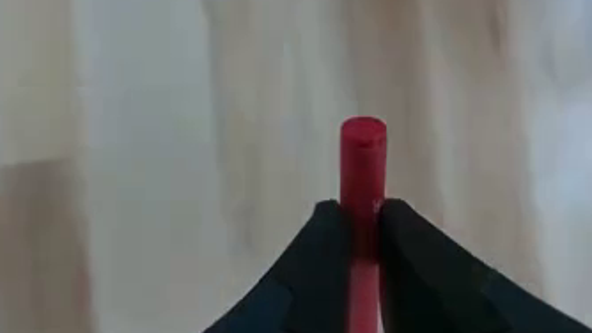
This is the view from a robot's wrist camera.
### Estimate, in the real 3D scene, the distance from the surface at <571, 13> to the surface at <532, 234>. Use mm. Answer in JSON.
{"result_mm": 100}

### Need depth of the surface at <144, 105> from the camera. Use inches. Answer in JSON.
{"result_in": 7.3}

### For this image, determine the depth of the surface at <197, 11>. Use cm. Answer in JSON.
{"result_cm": 19.2}

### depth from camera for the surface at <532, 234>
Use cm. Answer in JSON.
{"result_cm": 23.5}

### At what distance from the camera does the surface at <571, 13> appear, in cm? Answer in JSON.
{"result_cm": 24.7}

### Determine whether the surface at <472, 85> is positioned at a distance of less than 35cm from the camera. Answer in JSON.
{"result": true}

